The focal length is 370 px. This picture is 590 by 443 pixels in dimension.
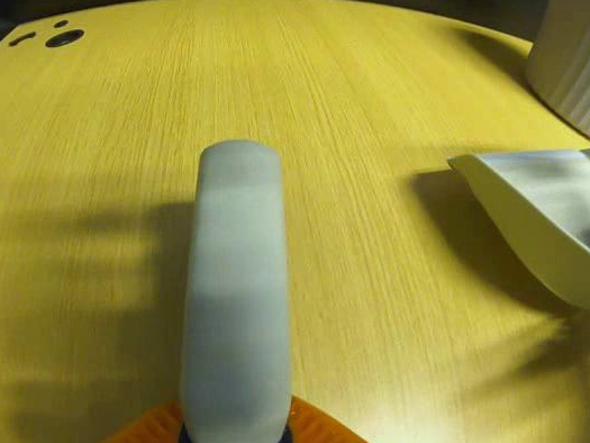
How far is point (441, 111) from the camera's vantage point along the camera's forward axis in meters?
0.335

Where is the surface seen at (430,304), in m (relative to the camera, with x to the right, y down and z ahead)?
(0.091, 0.059, 0.218)

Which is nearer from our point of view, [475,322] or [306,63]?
[475,322]

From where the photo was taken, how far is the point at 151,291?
7.71 inches

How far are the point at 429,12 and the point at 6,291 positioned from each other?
29.62 inches

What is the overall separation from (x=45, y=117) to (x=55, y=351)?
0.248 metres

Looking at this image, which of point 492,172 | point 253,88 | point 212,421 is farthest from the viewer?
point 253,88

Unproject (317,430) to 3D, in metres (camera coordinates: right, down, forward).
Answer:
(0.011, 0.083, 0.108)

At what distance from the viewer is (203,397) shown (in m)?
0.101

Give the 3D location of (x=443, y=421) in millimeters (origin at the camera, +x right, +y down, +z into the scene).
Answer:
(98, 134, 176)

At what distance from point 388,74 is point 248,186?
0.300m

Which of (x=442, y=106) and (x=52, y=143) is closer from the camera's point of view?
(x=52, y=143)

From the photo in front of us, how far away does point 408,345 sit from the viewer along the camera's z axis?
0.658 feet

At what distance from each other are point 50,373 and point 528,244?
1.029 ft

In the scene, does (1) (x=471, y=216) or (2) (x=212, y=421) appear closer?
(2) (x=212, y=421)

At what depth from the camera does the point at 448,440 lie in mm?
169

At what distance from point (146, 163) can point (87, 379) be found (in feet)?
0.580

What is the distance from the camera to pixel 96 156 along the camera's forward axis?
247 mm

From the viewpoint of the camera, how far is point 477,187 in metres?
0.238

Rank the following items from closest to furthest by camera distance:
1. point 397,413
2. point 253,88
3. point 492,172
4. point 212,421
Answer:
1. point 212,421
2. point 397,413
3. point 492,172
4. point 253,88

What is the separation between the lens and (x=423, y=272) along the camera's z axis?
230 mm

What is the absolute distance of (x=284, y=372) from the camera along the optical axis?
11.3 centimetres

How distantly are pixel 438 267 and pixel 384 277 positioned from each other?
4.4 cm
